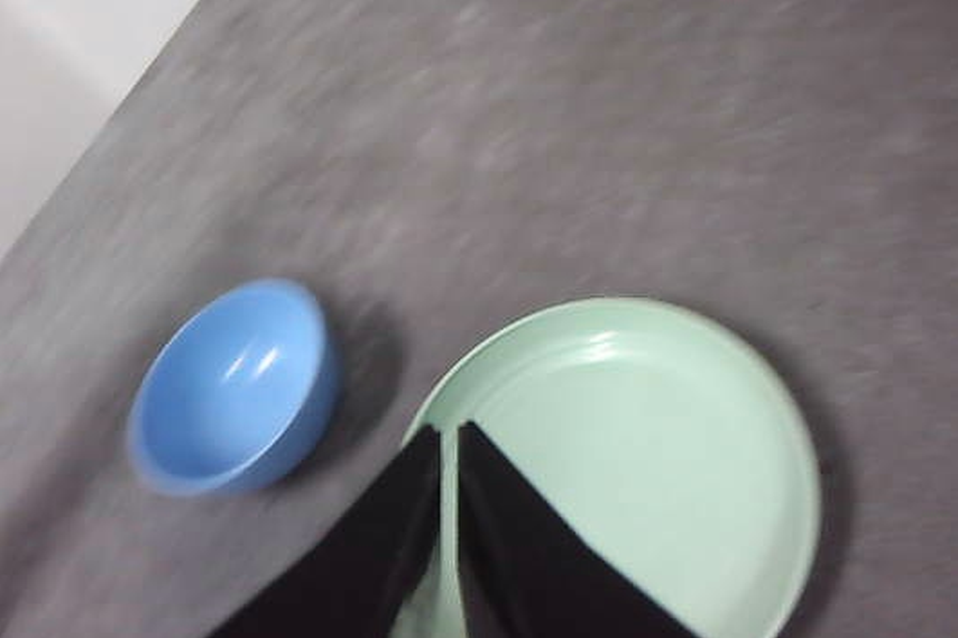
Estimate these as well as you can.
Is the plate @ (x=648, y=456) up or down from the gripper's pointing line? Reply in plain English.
In the tool frame, the vertical direction toward the plate @ (x=648, y=456) is down.
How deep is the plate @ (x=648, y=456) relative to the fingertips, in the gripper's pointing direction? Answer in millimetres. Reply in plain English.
Projected onto the approach axis, the distance from the fingertips to the plate @ (x=648, y=456) comes to 217 millimetres.
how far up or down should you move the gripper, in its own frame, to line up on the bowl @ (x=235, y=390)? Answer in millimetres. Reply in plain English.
The TCP, moving up or down in gripper coordinates to center on the bowl @ (x=235, y=390), needs to go 201 millimetres down.
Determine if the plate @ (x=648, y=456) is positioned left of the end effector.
no
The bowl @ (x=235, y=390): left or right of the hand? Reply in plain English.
Relative to my fingers, the bowl @ (x=235, y=390) is on my left.
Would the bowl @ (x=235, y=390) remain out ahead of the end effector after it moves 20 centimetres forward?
yes
